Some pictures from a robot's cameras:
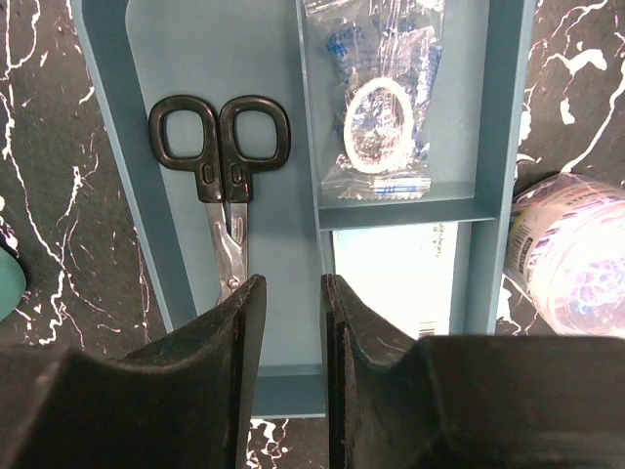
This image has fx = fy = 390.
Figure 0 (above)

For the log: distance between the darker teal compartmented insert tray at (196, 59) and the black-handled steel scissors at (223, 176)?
around 5.0 cm
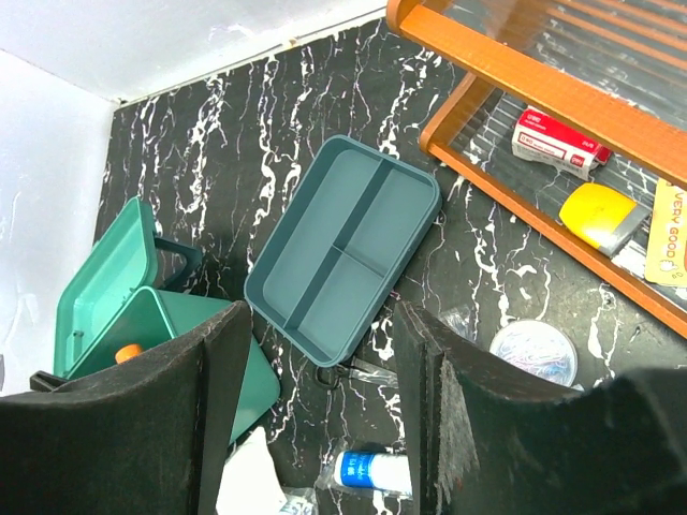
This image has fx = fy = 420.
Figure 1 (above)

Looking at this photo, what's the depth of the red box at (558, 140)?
around 33.3 cm
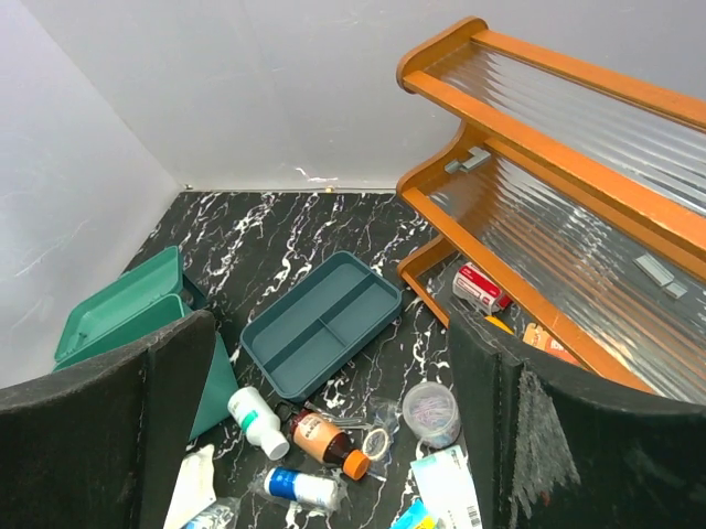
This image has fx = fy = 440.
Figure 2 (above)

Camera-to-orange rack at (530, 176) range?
around 48.8 cm
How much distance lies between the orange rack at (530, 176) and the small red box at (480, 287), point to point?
around 14.9 cm
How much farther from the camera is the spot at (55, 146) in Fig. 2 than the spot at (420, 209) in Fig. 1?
37.9 cm
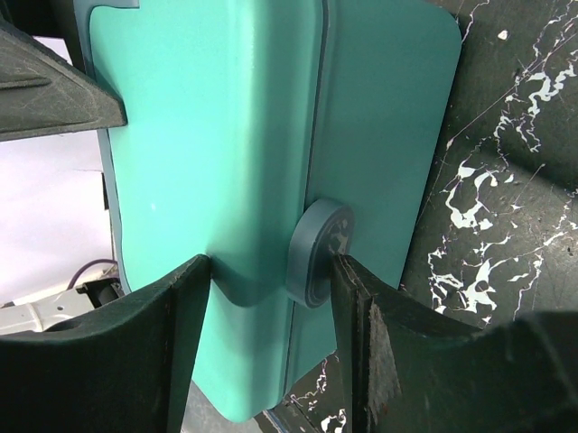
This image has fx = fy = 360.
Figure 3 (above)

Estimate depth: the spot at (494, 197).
around 20.5 cm
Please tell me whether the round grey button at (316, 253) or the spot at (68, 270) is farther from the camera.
the spot at (68, 270)
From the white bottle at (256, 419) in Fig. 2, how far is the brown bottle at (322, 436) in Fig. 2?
around 9.6 cm
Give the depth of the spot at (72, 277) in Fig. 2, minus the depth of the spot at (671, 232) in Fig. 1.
54.5 cm
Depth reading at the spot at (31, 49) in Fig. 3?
around 15.4 cm
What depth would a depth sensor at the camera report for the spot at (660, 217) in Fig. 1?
around 30.7 cm
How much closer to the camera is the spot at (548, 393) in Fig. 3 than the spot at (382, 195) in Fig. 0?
15.0 cm
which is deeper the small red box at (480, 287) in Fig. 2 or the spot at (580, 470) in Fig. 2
the small red box at (480, 287) in Fig. 2
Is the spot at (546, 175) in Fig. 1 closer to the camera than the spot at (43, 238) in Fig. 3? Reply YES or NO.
YES
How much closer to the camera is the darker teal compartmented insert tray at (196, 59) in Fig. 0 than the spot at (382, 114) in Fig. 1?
31.2 cm
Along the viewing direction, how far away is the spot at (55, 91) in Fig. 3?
around 16.2 cm
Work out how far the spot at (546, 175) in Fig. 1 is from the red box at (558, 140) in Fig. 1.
around 4.2 cm
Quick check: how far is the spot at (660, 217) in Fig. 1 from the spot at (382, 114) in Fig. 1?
around 28.3 cm
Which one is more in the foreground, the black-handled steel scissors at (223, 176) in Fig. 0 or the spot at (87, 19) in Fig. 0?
the spot at (87, 19) in Fig. 0
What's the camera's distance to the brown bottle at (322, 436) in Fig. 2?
around 50.1 cm
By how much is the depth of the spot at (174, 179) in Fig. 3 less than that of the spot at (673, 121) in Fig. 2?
14.5 cm
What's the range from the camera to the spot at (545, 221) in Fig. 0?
around 15.1 cm
